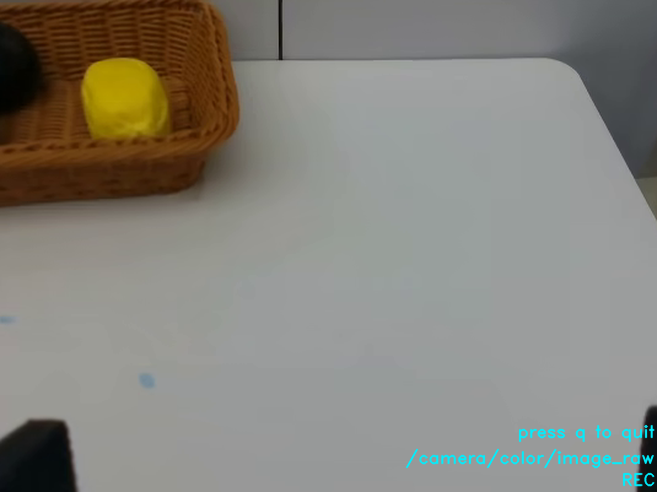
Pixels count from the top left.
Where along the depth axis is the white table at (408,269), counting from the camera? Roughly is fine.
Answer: 51 cm
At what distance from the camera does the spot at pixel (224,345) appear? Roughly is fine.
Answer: 46 cm
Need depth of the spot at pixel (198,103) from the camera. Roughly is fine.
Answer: 59 cm
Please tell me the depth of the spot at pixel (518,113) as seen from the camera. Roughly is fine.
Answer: 65 cm
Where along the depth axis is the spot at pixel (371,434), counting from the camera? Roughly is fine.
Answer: 42 cm
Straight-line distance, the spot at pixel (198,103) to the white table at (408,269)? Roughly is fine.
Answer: 22 cm
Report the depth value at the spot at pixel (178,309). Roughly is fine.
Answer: 48 cm
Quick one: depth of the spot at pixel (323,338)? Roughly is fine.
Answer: 47 cm
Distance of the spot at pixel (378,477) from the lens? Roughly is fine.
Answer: 40 cm
